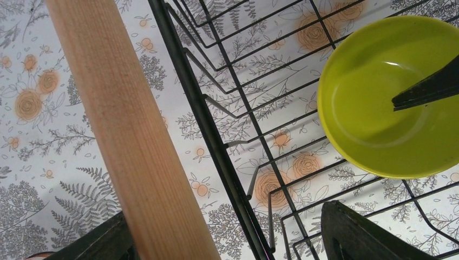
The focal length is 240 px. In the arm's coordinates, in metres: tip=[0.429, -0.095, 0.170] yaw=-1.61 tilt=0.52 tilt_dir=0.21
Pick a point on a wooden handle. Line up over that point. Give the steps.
Wooden handle: pixel (168, 227)
Where the gripper would land: (234, 214)
Offset right in the image ≈ -0.013 m
Offset up in the image ≈ 0.005 m (measured in the arm's xy plane; from this camera angle, the point appears below the landing spot)
Image right, in the arm's axes = (cos(yaw), sin(yaw)) = (cos(-1.61), sin(-1.61)) = (-0.039, -0.999)
Image up, in the arm's axes = (-sin(yaw), cos(yaw)) = (0.999, -0.039)
Move = offset right · image right + offset up · image up = -0.013 · (-0.039, -0.999) + 0.005 · (0.999, -0.039) = (0.006, 0.013) m
New position = tip + move = (0.429, -0.095) + (0.006, 0.013) = (0.435, -0.082) m
Length of the move = √(0.006² + 0.013²) = 0.014 m
Lined up before moving (within 0.02 m)? 0.014 < 0.02, so yes
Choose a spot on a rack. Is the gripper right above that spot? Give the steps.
Rack: pixel (198, 17)
Where the gripper would land: (234, 214)
Offset right in the image ≈ -0.063 m
Offset up in the image ≈ 0.176 m
Image right, in the arm's axes = (cos(yaw), sin(yaw)) = (cos(-1.61), sin(-1.61)) = (-0.039, -0.999)
Image up, in the arm's axes = (-sin(yaw), cos(yaw)) = (0.999, -0.039)
Move = offset right · image right + offset up · image up = -0.063 · (-0.039, -0.999) + 0.176 · (0.999, -0.039) = (0.178, 0.056) m
New position = tip + move = (0.429, -0.095) + (0.178, 0.056) = (0.607, -0.039) m
Length of the move = √(0.178² + 0.056²) = 0.187 m
Lined up (within 0.02 m)? 0.187 ≥ 0.02, so no
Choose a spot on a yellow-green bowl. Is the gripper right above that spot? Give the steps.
Yellow-green bowl: pixel (400, 143)
Where the gripper would land: (234, 214)
Offset right in the image ≈ 0.123 m
Offset up in the image ≈ 0.028 m
Image right, in the arm's axes = (cos(yaw), sin(yaw)) = (cos(-1.61), sin(-1.61)) = (-0.039, -0.999)
Image up, in the arm's axes = (-sin(yaw), cos(yaw)) = (0.999, -0.039)
Move = offset right · image right + offset up · image up = 0.123 · (-0.039, -0.999) + 0.028 · (0.999, -0.039) = (0.023, -0.124) m
New position = tip + move = (0.429, -0.095) + (0.023, -0.124) = (0.452, -0.219) m
Length of the move = √(0.023² + (-0.124)²) = 0.126 m
Lined up (within 0.02 m)? 0.126 ≥ 0.02, so no
